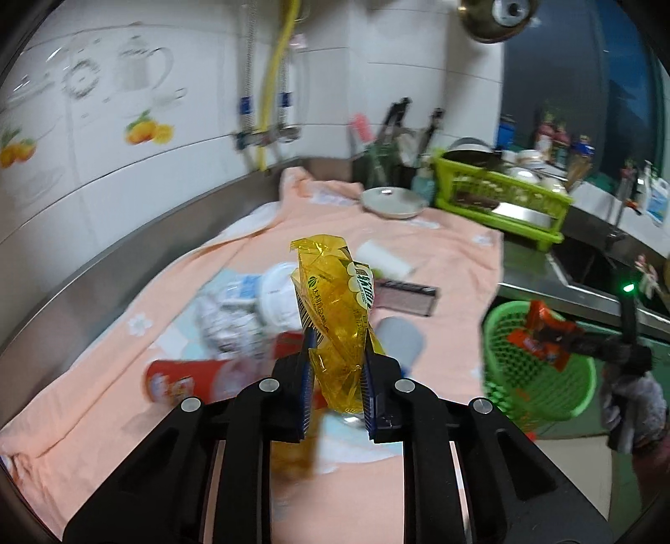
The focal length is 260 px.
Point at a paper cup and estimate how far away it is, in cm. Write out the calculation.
Position in the image: (383, 261)
Endpoints: (359, 247), (408, 277)
Size in pixels = sqrt((408 - 359)^2 + (277 - 247)^2) = 57 px
Actual size ≈ 8.7 cm
Depth = focal length * actual size / size in pixels = 260 * 8.7 / 57 = 39.7 cm
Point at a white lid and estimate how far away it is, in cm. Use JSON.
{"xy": [278, 293], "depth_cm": 28.8}
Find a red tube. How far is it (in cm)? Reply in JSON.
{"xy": [180, 376], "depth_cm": 18.3}
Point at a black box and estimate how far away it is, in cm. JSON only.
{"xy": [406, 293], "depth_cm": 34.0}
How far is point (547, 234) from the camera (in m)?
0.518
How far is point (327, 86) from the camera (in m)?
0.607
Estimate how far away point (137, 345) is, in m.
0.266
